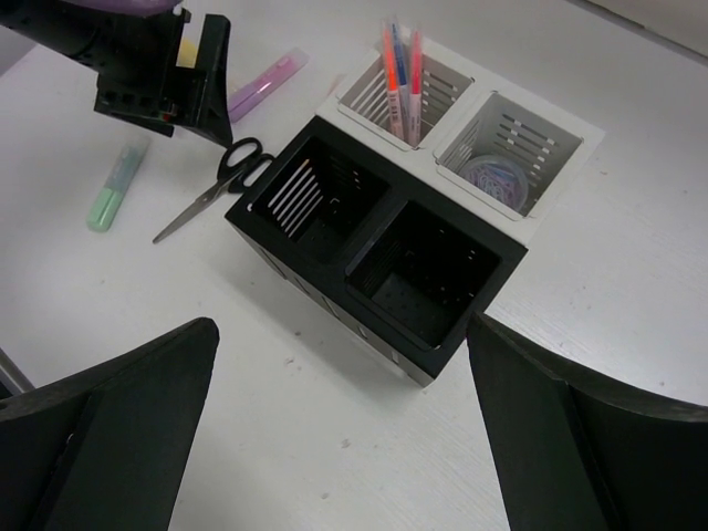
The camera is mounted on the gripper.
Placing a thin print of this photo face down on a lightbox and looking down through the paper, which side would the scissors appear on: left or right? Right
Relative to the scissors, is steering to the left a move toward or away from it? Toward
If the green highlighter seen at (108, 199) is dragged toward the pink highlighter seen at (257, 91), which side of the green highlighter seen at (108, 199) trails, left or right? Left
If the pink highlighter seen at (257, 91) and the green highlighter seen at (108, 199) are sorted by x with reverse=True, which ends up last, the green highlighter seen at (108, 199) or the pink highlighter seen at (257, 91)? The green highlighter
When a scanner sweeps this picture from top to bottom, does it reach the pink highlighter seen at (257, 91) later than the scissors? No
